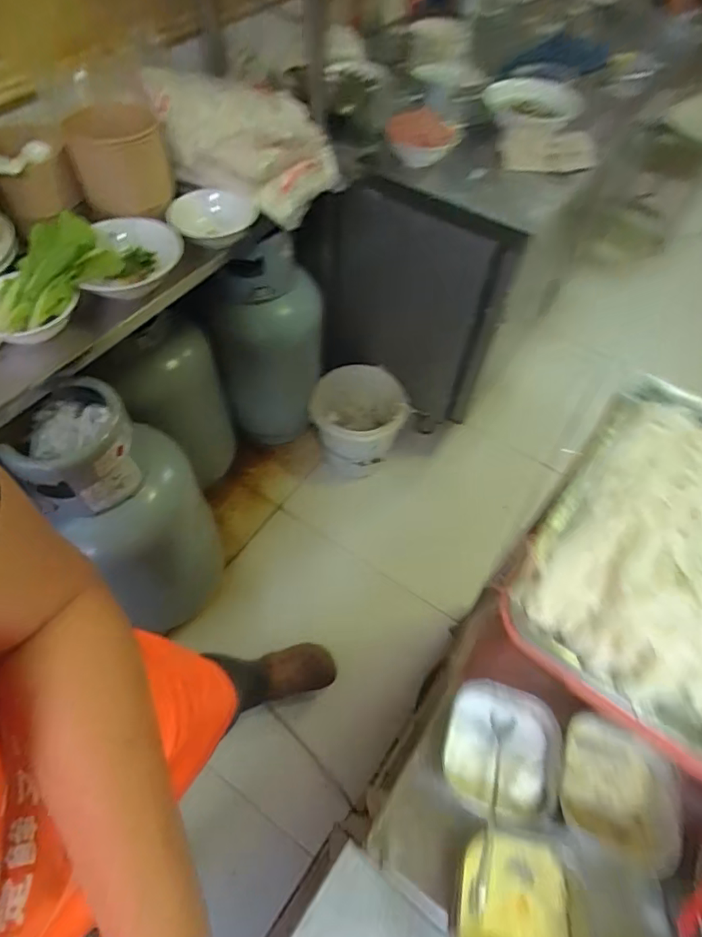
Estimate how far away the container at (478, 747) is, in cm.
48.4
